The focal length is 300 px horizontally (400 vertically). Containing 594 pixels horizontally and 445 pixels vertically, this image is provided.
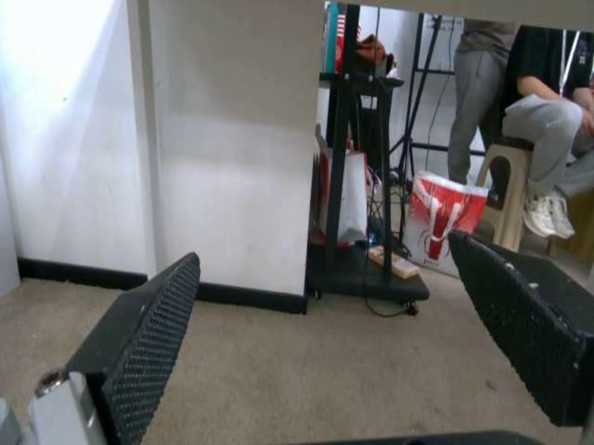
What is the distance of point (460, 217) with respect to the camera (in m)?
1.260

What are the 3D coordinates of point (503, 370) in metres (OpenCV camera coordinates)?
(0.576, 0.299, 0.851)

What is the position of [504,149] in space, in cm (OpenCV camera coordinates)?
(117.2, -34.2, 171.6)

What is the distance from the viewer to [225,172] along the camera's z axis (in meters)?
0.862

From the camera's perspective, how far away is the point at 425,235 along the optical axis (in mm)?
1326

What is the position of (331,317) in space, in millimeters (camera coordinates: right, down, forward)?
(103, 213, 966)

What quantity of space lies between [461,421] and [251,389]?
19.02 inches

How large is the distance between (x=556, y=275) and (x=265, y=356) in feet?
2.503

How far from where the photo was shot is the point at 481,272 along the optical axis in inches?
3.98

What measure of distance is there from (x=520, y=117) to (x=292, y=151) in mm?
1390

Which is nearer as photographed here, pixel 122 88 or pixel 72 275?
pixel 122 88

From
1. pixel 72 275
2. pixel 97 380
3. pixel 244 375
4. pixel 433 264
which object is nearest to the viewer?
pixel 97 380

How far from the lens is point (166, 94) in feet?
2.663

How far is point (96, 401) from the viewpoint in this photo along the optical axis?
6.3 cm

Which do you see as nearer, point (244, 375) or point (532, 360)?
point (532, 360)

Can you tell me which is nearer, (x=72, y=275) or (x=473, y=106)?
(x=72, y=275)

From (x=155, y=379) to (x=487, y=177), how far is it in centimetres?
225.0

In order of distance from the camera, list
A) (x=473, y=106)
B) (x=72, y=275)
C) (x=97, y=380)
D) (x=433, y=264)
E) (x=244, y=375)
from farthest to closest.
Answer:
1. (x=473, y=106)
2. (x=433, y=264)
3. (x=72, y=275)
4. (x=244, y=375)
5. (x=97, y=380)

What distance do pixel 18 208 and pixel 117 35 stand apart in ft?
1.678

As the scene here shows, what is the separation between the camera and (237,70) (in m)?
0.796

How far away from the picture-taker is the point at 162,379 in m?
0.086

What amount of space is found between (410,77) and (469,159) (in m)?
0.762

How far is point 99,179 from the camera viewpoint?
878mm
